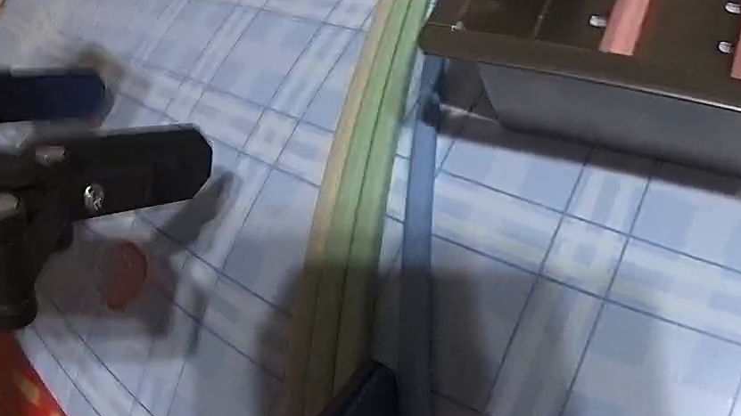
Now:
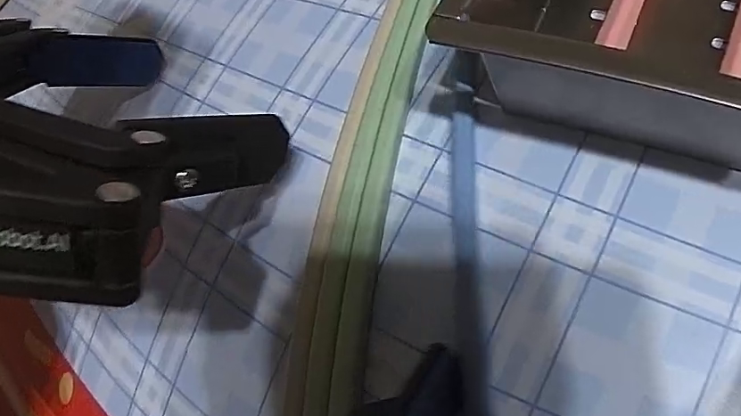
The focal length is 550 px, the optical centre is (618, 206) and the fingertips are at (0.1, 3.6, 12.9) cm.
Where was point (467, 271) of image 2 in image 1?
[469, 298]
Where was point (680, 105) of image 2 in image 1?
[693, 114]
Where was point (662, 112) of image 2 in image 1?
[674, 122]
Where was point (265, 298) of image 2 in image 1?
[255, 333]
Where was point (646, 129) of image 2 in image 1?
[657, 141]
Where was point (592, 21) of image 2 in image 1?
[592, 28]
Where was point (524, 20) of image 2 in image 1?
[521, 28]
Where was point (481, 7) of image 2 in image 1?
[476, 15]
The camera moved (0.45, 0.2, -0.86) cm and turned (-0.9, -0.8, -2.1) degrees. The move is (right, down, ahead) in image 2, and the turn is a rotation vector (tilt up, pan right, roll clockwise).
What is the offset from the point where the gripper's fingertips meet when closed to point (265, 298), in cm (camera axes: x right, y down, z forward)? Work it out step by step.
In image 1: (255, 333)
Lens distortion: too large to triangulate
Estimated depth ≈ 12.8 cm
Right of the camera ≈ -9.8 cm
Down from the camera ≈ 2.6 cm
From the fingertips = (right, down, depth) - fingertips = (-9.8, 2.6, 12.8) - (0.1, 3.6, 12.9) = (-9.9, -1.0, -0.1) cm
Would the fingertips close on that exact spot? no
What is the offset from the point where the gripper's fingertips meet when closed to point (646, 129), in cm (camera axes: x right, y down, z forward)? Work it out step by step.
In image 1: (657, 141)
Lens distortion: small
Without the rotation = (657, 141) rotated by (0.9, 0.8, 2.1) degrees = (667, 134)
Disparity in x = 667 - 646 = 21 px
Pixels from centre = 667 - 618 = 49 px
Depth = (focal length * move right - pixels from centre * move ahead) / disparity = (550 * 0.45 - 49 * (-0.86)) / 21 = (247.5 - (-42.14)) / 21 = 289.64 / 21 = 13.8 cm
Right of the camera = (x - centre x) * depth / focal length = (646 - 618) * 13.8 / 550 = 0.7 cm
Down from the camera = (y - centre y) * depth / focal length = (129 - 206) * 13.8 / 550 = -1.9 cm
From the fingertips = (right, down, depth) - fingertips = (0.7, -1.9, 13.8) - (0.1, 3.6, 12.9) = (0.6, -5.5, 0.9) cm
Would the fingertips close on that exact spot? no
